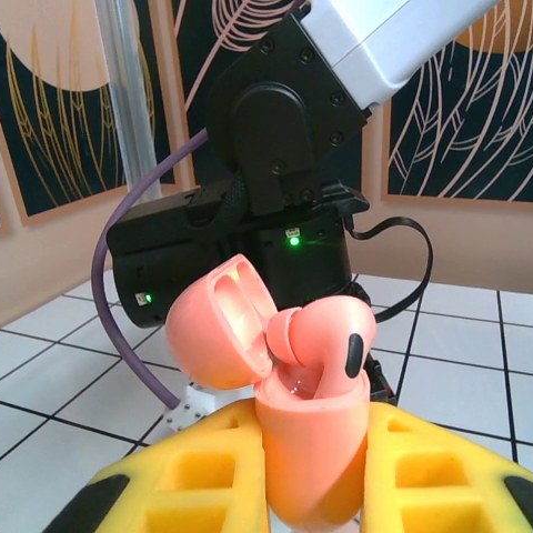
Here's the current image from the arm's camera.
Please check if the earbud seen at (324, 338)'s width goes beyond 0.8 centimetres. Yes.
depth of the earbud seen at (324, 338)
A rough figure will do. 0.08 metres.
